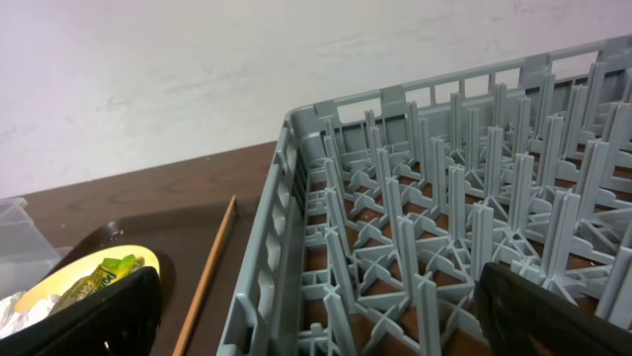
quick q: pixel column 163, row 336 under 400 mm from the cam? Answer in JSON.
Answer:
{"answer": true}
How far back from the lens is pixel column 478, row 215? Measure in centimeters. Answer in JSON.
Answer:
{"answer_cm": 22.3}
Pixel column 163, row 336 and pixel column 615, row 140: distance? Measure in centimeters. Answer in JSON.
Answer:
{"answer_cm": 47.5}
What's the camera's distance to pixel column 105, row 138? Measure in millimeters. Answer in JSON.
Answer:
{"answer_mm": 627}
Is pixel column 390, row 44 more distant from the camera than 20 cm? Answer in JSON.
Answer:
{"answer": true}
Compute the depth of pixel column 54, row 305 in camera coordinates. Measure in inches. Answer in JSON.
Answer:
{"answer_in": 12.5}
